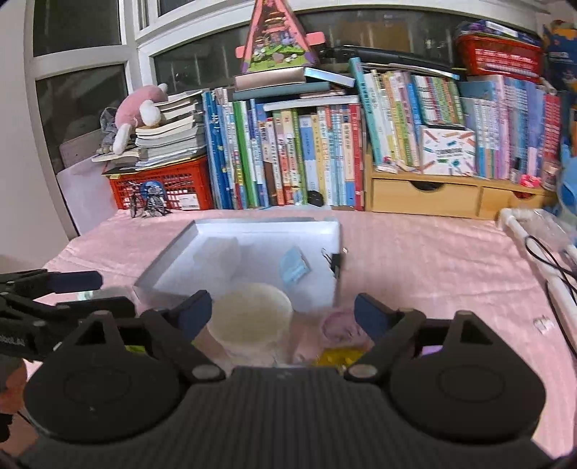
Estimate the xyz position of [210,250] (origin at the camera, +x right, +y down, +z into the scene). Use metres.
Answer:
(-0.117, 0.032, 0.403)

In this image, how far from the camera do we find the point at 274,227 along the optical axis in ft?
1.658

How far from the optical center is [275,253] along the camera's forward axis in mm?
454

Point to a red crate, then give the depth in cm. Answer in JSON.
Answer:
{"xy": [162, 188], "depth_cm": 64.9}

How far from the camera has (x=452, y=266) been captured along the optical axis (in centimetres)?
36.0

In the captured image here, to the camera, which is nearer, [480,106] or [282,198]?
[480,106]

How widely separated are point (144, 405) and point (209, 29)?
0.879m

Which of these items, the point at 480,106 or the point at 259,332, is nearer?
the point at 259,332

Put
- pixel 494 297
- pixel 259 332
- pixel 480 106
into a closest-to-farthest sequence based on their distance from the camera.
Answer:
pixel 259 332 < pixel 494 297 < pixel 480 106

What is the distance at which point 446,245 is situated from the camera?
1.340 ft

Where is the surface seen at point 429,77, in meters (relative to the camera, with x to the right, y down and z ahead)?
(0.299, -0.317, 0.436)

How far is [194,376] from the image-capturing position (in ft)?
0.176

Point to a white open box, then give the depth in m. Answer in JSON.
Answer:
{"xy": [180, 249], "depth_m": 0.483}

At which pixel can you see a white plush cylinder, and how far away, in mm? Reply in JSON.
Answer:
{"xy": [251, 321], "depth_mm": 229}

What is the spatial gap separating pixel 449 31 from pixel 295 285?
2.601ft

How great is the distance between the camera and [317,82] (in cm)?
49.0

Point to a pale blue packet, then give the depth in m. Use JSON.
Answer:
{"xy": [294, 269], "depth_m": 0.374}

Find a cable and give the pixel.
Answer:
(541, 260)

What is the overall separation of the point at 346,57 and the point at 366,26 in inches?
9.04

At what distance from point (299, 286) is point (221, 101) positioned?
1.382 feet

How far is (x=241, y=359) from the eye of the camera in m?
0.208

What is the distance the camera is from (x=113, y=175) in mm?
639
